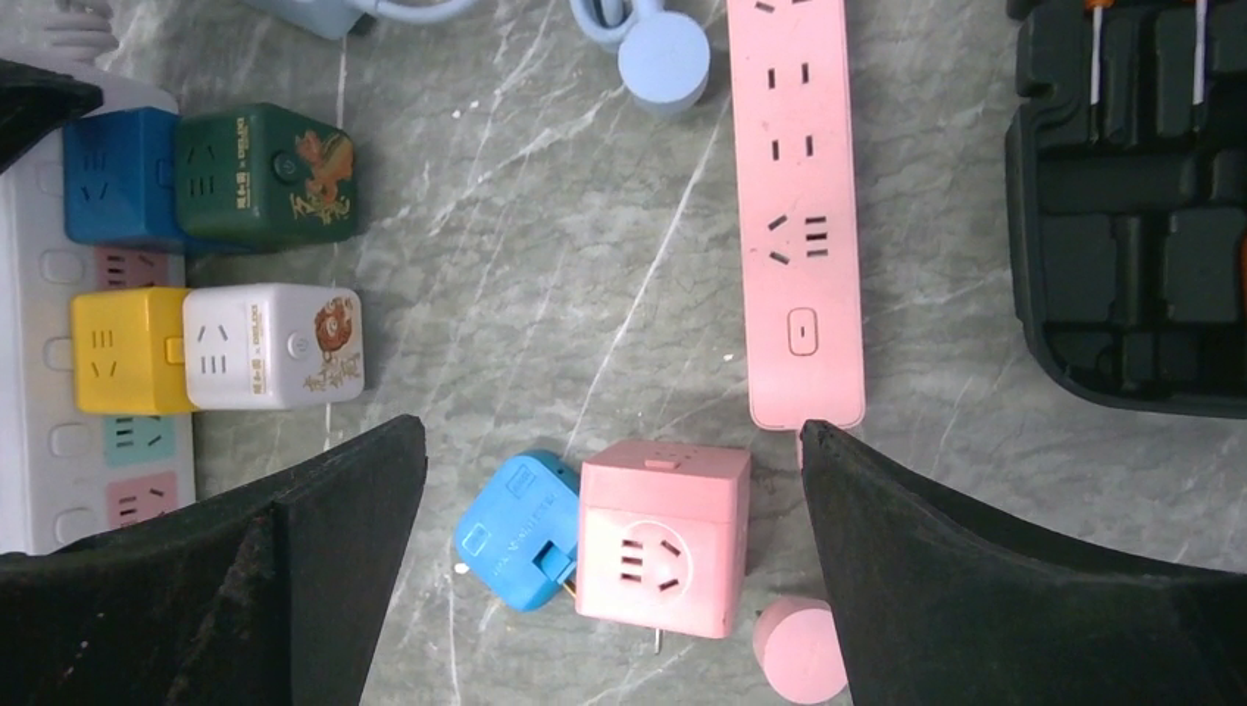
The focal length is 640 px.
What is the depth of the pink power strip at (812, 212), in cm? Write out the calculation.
Actual span ≈ 4.4 cm
Opposite edges: (739, 216), (855, 210)
Apparent span = sqrt((855 - 739)^2 + (216 - 210)^2) = 116 px
Depth = focal length * actual span / apparent span = 640 * 4.4 / 116 = 24.3 cm
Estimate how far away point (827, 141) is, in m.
0.24
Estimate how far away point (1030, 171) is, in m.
0.22
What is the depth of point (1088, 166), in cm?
23.1
